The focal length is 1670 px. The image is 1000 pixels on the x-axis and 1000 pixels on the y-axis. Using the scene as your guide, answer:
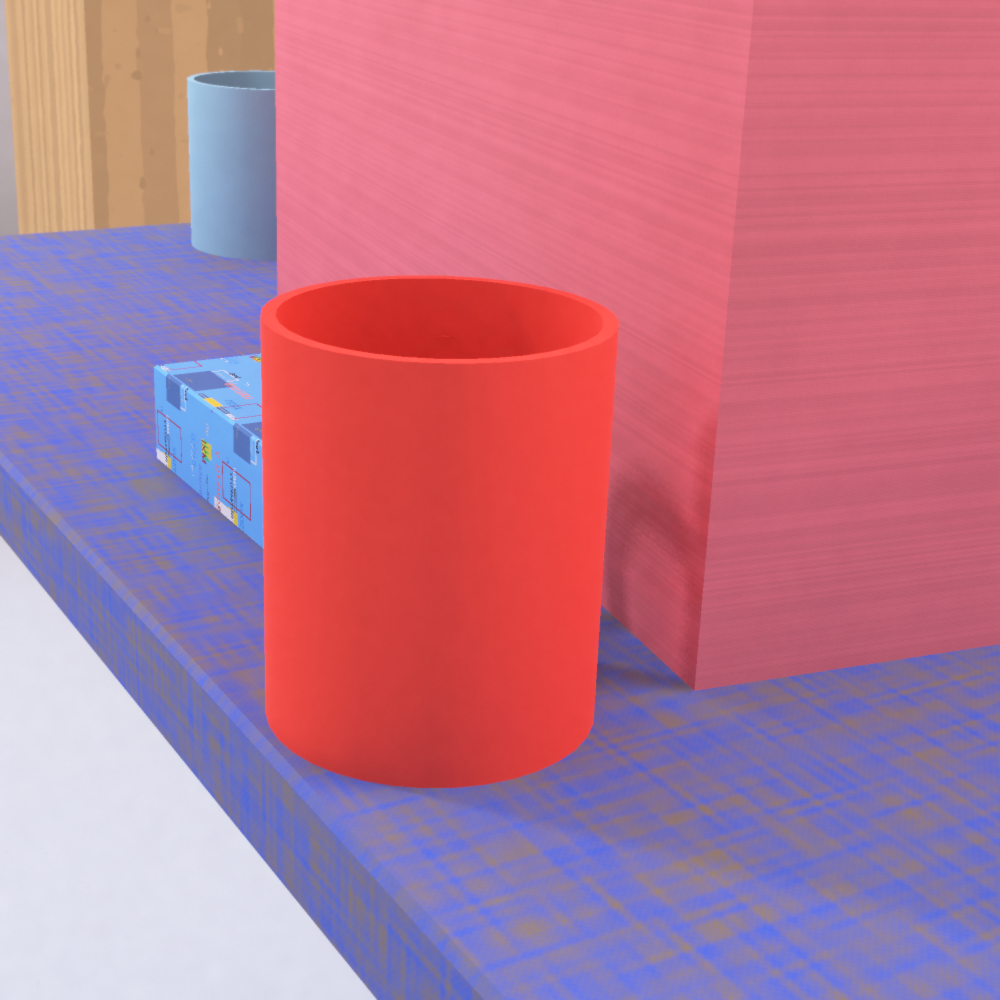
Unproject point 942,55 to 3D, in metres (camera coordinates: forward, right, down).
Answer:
(0.353, 0.093, -0.094)

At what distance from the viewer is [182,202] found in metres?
2.050

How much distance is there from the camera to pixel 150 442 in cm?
53.8

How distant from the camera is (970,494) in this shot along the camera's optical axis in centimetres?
39.6

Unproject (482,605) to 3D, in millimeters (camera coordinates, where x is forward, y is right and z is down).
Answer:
(327, -3, 21)

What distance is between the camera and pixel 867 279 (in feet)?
1.197

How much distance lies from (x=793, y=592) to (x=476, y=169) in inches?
6.63

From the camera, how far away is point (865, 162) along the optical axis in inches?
13.96

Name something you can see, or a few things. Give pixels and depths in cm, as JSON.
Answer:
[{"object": "mug", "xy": [434, 524], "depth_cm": 32.0}]

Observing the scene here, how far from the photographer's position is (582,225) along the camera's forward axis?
418 millimetres

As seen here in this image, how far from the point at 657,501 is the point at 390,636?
0.300 ft

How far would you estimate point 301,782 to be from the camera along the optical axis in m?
0.341

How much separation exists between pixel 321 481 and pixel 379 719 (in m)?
0.050

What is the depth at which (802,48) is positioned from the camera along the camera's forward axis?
1.116ft

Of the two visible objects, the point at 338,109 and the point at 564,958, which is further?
the point at 338,109

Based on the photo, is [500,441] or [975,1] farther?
[975,1]

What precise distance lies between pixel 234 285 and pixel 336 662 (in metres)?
0.439

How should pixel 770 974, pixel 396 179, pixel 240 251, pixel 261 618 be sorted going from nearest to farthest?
pixel 770 974 < pixel 261 618 < pixel 396 179 < pixel 240 251
